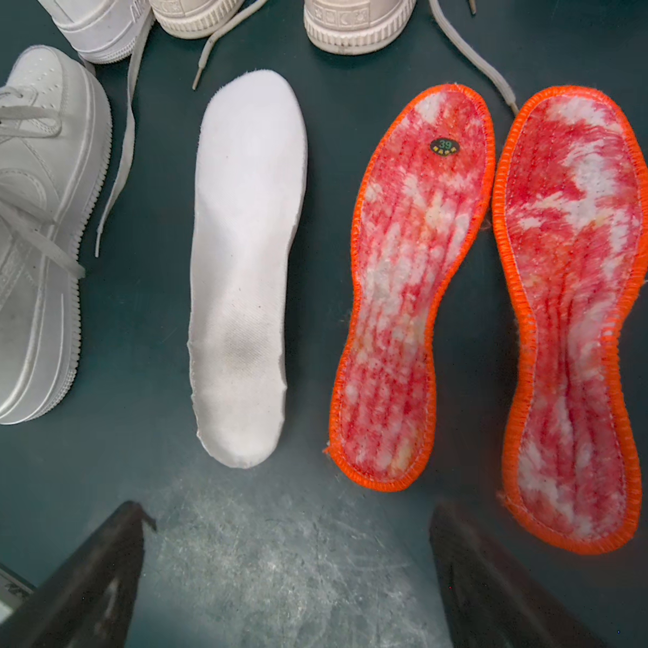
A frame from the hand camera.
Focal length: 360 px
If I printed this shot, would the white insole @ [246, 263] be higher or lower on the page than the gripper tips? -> higher
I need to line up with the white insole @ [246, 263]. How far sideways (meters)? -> left by 0.027 meters
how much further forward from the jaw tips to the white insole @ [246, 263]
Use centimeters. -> about 16.2 centimeters
